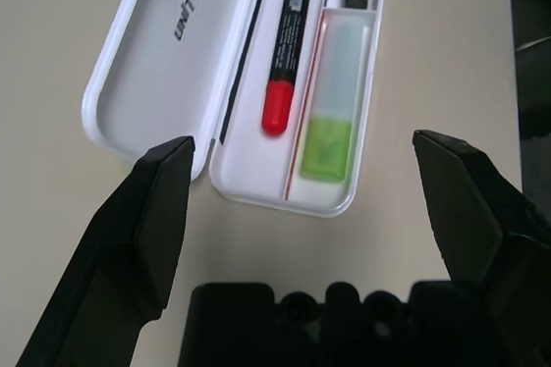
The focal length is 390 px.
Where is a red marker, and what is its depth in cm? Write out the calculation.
Pixel: (279, 94)
Endpoints: (274, 49), (299, 54)
Apparent size = √((299 − 274)² + (54 − 49)²) = 25 px
Actual size ≈ 1.7 cm
Depth = focal length × actual size / apparent size = 390 × 1.7 / 25 = 26.5 cm
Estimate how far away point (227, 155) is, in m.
0.241
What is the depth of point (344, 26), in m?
0.265
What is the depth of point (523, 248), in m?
0.074
